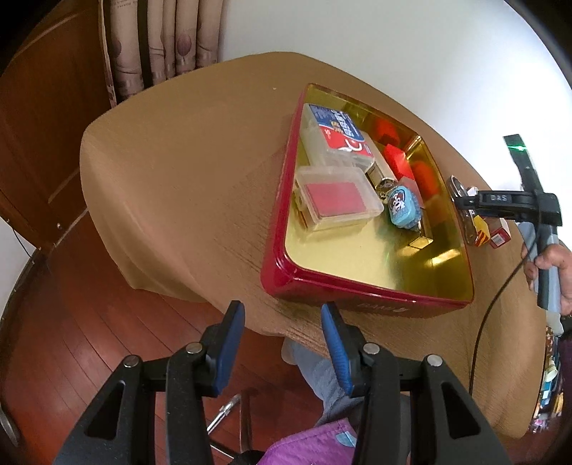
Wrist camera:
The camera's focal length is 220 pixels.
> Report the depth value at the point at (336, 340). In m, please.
0.083 meters
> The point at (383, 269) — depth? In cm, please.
18.2 centimeters
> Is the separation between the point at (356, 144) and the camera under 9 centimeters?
no
